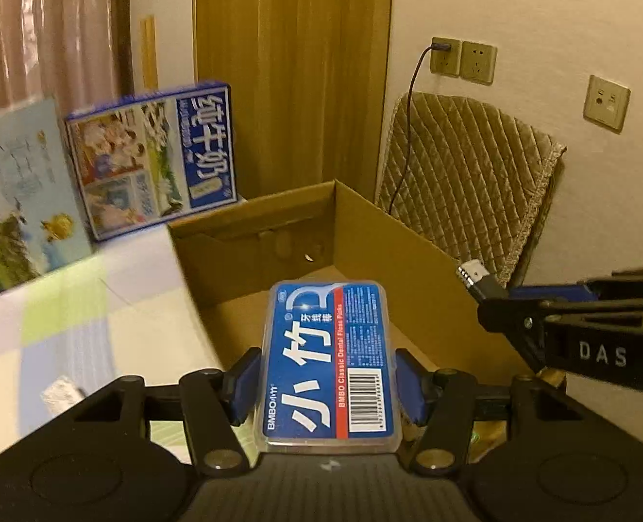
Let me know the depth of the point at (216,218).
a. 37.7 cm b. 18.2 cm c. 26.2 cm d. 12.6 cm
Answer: a
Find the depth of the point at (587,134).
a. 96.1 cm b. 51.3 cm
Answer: b
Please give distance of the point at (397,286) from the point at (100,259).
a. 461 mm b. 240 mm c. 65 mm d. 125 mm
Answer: a
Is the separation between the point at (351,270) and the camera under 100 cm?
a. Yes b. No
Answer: a
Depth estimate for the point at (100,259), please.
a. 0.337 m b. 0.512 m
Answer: b
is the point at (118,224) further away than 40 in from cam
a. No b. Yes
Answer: a
